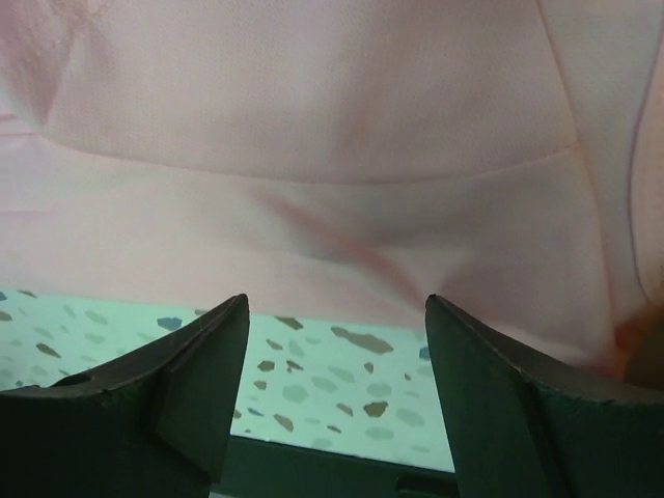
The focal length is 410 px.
What's the spatial distance between the spot at (209, 35) and the spot at (150, 374)? (Unit: cm) Leave out the unit. 10.3
farther from camera: the spot at (340, 403) than the spot at (470, 460)? True or false? true
the depth at the spot at (209, 35)? (Unit: cm) Leave out the unit. 12.6
Now find how far the spot at (477, 38) is from the spot at (470, 460). (Unit: cm) Leave out the unit. 10.9
Report the point-to-point distance between the spot at (279, 142) and the spot at (340, 403). (Unit: cm) Leave out the unit. 16.3
At what distance from the camera does the spot at (153, 275) appear? (Unit: cm) Leave out the unit. 20.9
What's the distance from my viewpoint to the spot at (150, 374)? (Unit: cm) Leave out the unit. 7.6
